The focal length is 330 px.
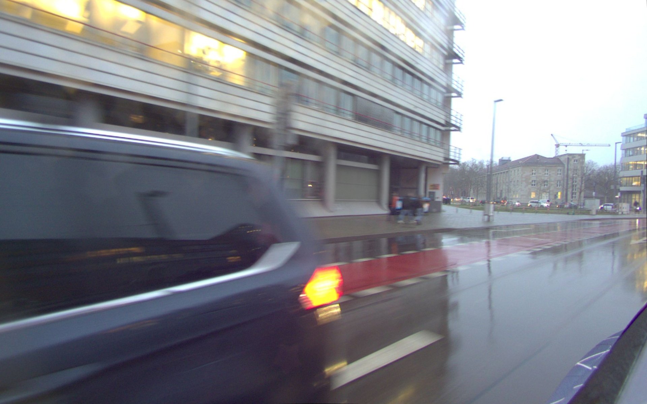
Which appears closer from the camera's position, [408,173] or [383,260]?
[383,260]

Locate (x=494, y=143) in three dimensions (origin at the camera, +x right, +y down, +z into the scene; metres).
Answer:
(12.90, -3.91, 24.66)

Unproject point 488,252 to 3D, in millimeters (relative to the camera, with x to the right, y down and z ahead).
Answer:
(4883, 1508, 9647)

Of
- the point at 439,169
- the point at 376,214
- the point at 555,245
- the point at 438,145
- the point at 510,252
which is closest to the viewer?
the point at 510,252

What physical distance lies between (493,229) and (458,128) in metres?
12.6

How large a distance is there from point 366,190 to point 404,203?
5.18 metres

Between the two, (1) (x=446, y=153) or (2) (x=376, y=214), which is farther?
(1) (x=446, y=153)

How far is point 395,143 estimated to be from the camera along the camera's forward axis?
23476 mm

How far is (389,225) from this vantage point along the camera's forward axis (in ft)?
53.4

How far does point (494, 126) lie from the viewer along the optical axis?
2463cm

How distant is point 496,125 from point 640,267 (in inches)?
752

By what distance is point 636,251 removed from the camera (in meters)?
10.2

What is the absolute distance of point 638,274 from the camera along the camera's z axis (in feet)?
22.9

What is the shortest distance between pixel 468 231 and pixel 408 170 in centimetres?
1896

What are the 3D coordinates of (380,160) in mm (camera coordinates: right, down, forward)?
(4497, -2679, 24546)

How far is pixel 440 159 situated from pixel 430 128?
113 inches

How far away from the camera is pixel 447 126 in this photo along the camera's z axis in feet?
97.0

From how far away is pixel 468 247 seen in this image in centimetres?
1061

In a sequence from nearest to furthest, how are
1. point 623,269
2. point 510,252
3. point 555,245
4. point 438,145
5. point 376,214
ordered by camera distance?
point 623,269 < point 510,252 < point 555,245 < point 376,214 < point 438,145

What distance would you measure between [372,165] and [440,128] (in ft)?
33.4

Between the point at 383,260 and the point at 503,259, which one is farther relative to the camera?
the point at 383,260

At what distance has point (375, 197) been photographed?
79.8ft

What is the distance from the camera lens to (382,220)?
19273 mm
